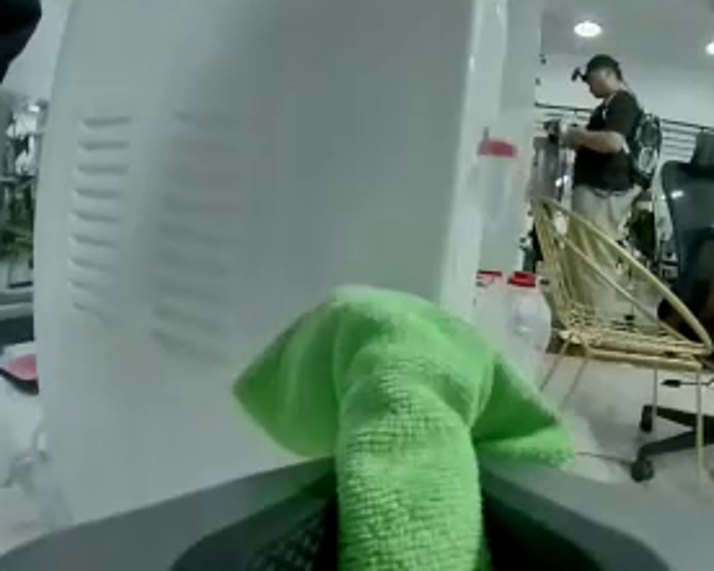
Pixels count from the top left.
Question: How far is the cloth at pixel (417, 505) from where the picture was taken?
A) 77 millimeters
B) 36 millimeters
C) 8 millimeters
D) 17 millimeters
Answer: A)

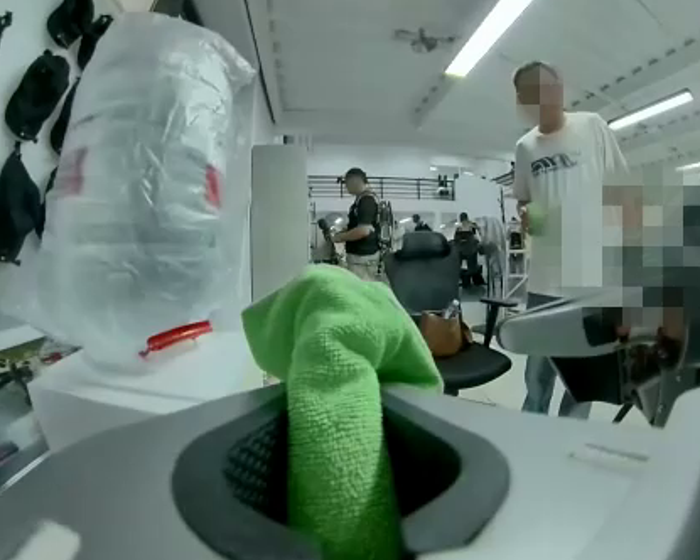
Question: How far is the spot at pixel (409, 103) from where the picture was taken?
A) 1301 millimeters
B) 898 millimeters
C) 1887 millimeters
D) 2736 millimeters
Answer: D)

